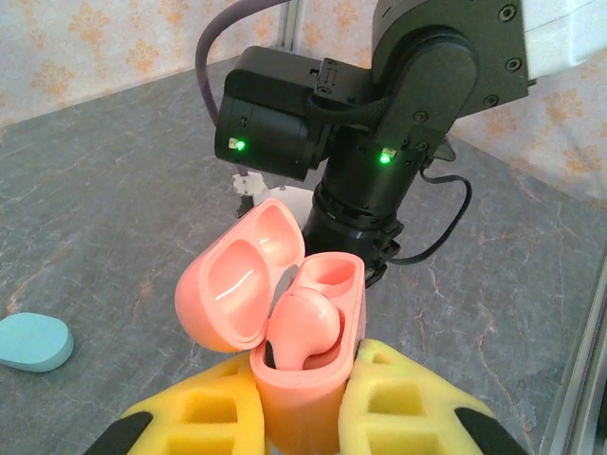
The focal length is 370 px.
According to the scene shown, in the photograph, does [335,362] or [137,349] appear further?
[137,349]

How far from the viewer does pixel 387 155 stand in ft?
0.694

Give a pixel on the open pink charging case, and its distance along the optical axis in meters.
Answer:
[302, 389], 0.068 meters

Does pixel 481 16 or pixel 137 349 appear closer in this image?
pixel 481 16

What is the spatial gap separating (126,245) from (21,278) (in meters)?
0.097

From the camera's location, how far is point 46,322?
30.4 centimetres

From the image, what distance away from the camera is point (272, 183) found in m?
0.486

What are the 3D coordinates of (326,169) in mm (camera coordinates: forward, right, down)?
(250, 19, -40)

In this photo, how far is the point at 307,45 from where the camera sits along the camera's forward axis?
82.6 centimetres

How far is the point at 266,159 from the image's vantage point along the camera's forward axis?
225 millimetres

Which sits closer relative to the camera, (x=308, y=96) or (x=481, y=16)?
(x=481, y=16)

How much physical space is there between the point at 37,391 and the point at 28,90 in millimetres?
422

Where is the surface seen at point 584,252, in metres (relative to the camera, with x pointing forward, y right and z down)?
(0.499, 0.386, 0.033)

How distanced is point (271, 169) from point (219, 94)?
0.463 meters

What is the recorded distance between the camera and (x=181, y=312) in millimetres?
73

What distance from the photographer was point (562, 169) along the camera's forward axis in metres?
0.622

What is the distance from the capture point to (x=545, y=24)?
0.494 feet

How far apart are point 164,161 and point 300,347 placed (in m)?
0.473
